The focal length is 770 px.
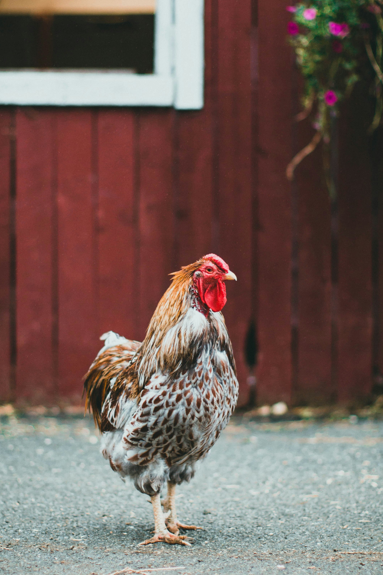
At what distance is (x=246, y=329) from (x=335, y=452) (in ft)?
3.84

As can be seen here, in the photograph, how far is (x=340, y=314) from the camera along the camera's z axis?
5052mm

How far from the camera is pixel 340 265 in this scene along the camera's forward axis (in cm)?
504

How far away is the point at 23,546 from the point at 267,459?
162cm

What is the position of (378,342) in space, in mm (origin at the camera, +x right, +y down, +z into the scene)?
(1221, 360, 5068)

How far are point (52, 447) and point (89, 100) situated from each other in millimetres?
2205

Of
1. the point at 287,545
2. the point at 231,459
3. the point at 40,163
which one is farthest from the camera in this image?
the point at 40,163

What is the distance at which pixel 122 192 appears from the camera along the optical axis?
197 inches

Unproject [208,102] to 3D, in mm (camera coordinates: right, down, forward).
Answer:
(112, -1211, 5012)

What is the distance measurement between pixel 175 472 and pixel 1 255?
8.64 ft

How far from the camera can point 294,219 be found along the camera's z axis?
16.5ft

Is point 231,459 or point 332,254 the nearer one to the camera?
point 231,459

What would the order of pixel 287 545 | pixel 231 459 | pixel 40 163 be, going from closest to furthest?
pixel 287 545 < pixel 231 459 < pixel 40 163

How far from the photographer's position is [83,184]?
499 centimetres

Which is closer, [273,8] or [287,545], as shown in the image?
[287,545]

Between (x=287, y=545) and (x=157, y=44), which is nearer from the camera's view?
(x=287, y=545)

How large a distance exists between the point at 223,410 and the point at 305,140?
278 centimetres

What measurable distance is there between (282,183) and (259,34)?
981 mm

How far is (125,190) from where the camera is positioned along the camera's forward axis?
4998 millimetres

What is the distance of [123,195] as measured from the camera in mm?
5002

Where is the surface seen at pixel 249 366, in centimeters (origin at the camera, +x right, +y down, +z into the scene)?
(38, 52, 504)

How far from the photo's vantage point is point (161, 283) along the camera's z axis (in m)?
4.99

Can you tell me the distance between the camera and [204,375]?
2.67 meters
